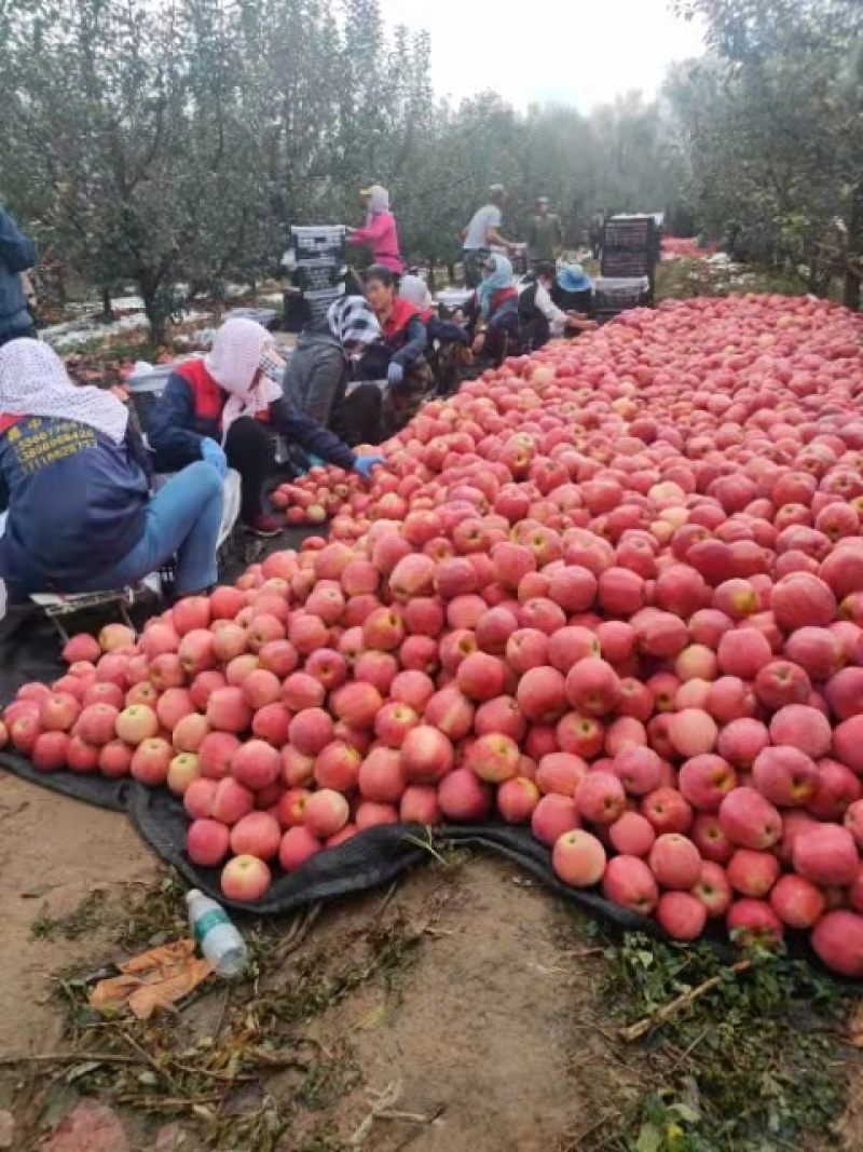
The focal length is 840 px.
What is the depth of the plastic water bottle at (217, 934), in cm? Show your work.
Edge pixels: (192, 889), (238, 976)
Physical span ≈ 28.1 cm
Apparent span = sqrt((238 - 192)^2 + (976 - 889)^2) = 98 px
Distance from the camera = focal length * physical span / apparent span = 840 * 28.1 / 98 = 240.9 cm
